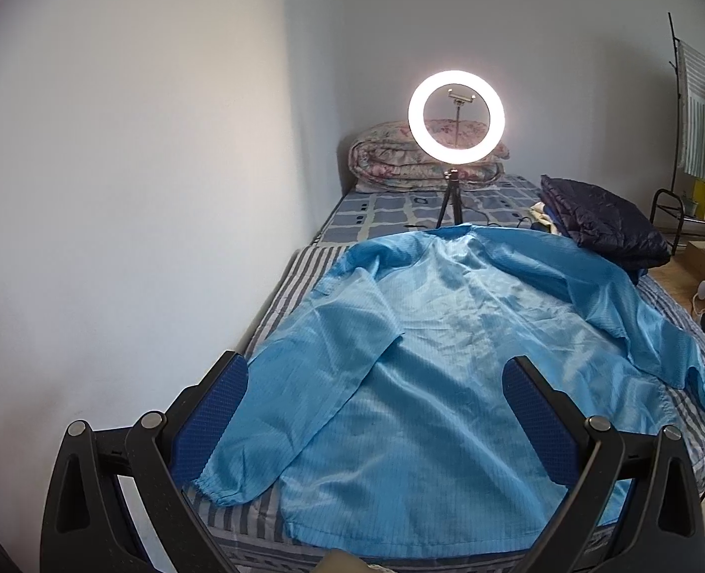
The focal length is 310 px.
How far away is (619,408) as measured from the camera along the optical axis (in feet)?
0.940

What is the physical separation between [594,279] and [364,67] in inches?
65.42

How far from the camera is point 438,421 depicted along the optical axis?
0.382m

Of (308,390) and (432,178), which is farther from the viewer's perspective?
(432,178)

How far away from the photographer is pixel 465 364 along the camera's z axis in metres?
0.451

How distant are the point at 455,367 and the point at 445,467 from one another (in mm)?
168

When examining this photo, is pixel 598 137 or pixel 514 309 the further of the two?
pixel 598 137

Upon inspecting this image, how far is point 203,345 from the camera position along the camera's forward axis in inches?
19.07

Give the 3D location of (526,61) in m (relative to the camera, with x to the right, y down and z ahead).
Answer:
(1.068, -1.402, 1.318)

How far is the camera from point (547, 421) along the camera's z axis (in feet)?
0.248

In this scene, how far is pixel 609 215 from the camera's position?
0.535 meters

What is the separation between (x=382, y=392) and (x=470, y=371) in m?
0.138

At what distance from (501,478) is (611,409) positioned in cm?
19.2

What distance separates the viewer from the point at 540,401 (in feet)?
0.268

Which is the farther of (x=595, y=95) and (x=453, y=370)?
(x=595, y=95)

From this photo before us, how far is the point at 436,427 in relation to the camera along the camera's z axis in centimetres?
37.7

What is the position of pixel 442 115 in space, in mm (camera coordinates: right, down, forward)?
(464, -894, 1393)
